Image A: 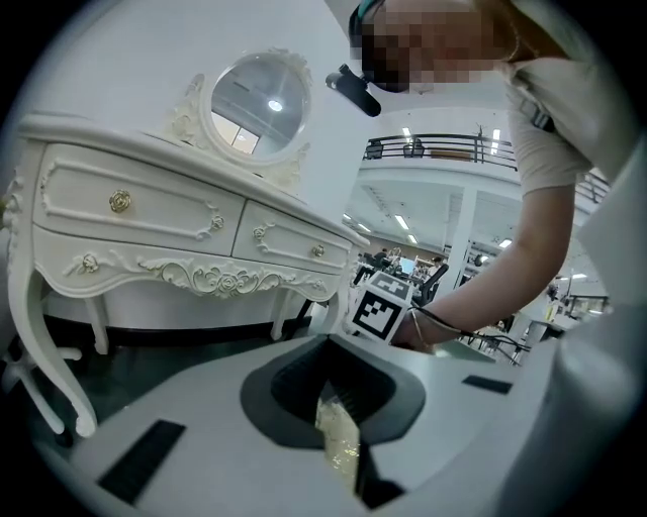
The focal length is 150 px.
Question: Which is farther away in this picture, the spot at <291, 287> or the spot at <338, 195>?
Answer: spot at <338, 195>

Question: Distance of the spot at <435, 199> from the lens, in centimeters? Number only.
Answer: 277.9

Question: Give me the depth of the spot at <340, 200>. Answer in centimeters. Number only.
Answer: 102.8

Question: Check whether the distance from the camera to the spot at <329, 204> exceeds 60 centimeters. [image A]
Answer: Yes

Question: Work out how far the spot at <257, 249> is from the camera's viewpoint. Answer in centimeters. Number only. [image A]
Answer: 30.7

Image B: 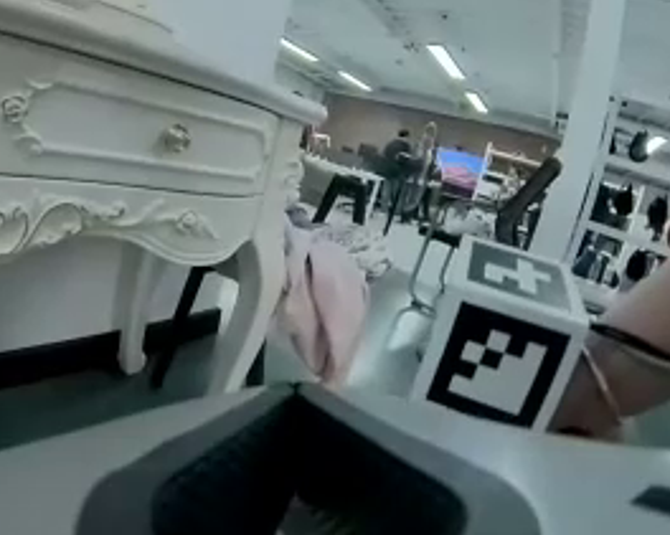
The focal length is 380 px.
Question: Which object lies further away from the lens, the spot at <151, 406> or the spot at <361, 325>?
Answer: spot at <151, 406>

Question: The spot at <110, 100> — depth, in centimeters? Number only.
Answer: 29.7

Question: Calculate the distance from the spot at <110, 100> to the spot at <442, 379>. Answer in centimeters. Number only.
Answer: 35.1

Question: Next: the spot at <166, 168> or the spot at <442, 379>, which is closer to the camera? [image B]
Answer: spot at <442, 379>

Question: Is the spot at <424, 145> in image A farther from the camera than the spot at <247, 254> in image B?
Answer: Yes

